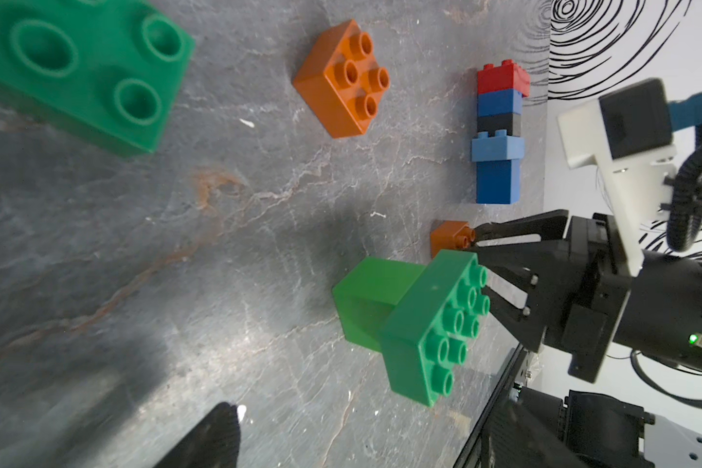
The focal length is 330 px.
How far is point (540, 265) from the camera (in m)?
0.192
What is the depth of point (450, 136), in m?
0.265
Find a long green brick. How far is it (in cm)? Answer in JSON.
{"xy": [18, 16], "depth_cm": 6.0}
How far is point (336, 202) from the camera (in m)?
0.162
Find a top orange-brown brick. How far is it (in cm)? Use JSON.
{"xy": [343, 81], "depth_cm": 12.9}
